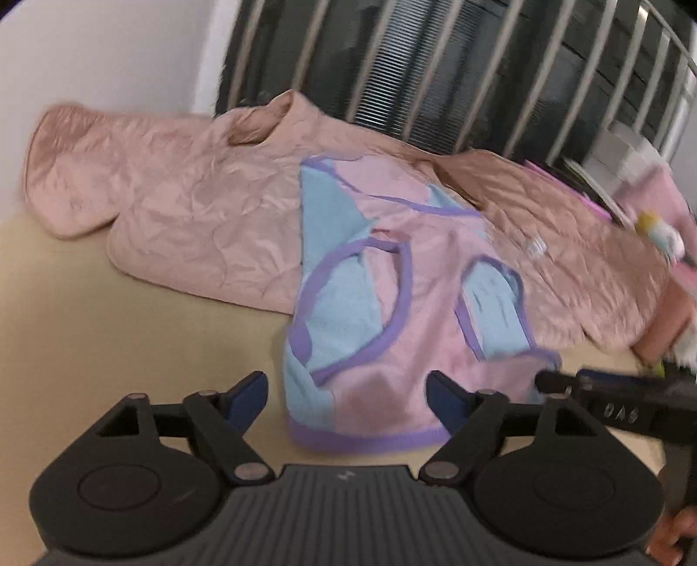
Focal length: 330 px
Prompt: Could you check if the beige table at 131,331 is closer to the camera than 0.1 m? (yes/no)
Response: no

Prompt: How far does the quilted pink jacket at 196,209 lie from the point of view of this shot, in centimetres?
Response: 27.0

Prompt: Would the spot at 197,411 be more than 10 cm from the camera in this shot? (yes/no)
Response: no

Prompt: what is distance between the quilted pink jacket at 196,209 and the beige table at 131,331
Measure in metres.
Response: 0.143

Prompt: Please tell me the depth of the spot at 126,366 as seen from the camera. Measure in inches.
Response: 6.0

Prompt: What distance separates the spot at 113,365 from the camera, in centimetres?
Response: 14.9

